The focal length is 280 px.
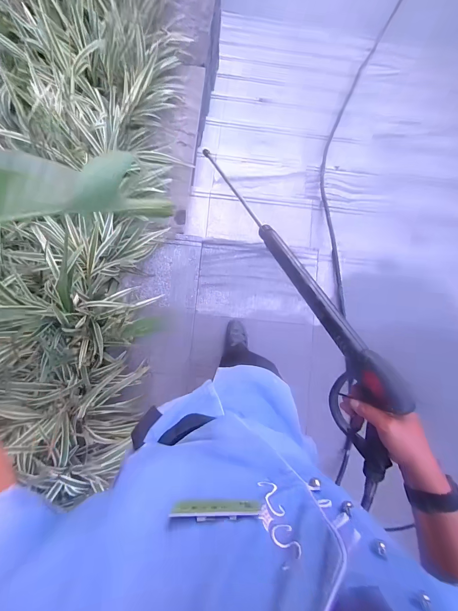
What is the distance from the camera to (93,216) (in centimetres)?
115.0

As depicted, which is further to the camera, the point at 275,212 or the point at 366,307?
the point at 275,212

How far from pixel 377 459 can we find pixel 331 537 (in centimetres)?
34.5

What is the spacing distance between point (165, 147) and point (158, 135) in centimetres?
7.6

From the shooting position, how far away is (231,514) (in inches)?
8.59

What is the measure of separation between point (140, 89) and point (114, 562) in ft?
5.62

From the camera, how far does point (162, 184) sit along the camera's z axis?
141.8 centimetres

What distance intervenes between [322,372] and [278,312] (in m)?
0.37

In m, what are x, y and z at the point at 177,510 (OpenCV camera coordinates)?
(-0.040, 0.160, 0.220)

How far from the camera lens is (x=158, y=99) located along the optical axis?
1.43 meters

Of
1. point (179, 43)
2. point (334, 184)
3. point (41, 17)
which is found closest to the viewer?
point (41, 17)

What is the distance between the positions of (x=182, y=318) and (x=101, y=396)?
19.65 inches

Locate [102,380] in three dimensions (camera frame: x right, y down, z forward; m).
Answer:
(-0.559, 0.332, 1.244)

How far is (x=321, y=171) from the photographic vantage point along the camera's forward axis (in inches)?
73.13

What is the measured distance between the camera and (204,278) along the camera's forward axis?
57.42 inches

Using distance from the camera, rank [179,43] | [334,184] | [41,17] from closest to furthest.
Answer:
[41,17] < [179,43] < [334,184]

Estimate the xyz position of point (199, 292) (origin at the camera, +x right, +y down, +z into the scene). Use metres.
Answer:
(-0.151, -0.066, 1.440)

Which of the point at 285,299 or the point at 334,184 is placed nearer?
the point at 285,299

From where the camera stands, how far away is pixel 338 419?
0.55 m

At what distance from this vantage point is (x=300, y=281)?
58.4cm

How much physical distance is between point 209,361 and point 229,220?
2.682ft

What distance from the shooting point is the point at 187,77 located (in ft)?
4.98

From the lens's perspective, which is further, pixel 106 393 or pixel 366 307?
pixel 366 307
